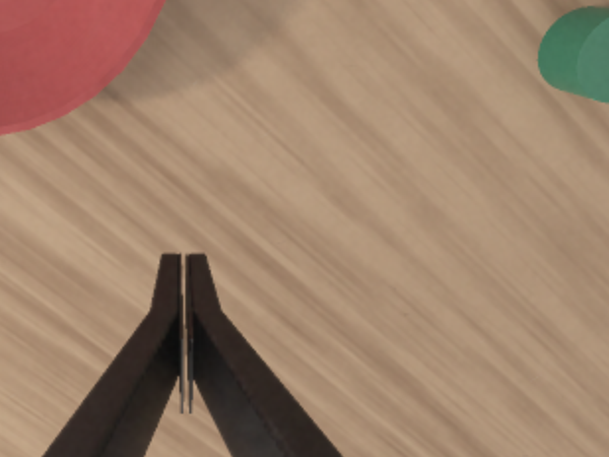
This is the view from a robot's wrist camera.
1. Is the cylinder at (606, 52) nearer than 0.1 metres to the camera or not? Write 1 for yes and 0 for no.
0
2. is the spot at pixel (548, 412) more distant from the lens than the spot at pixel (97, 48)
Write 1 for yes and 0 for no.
1
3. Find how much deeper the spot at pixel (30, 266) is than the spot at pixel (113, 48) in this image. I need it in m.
0.049 metres behind.
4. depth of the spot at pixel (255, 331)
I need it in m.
I'd estimate 0.261 metres.
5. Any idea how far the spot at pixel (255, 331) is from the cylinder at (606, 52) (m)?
That's roughly 0.169 metres.
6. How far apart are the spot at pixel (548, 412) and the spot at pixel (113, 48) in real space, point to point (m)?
Approximately 0.264 metres.
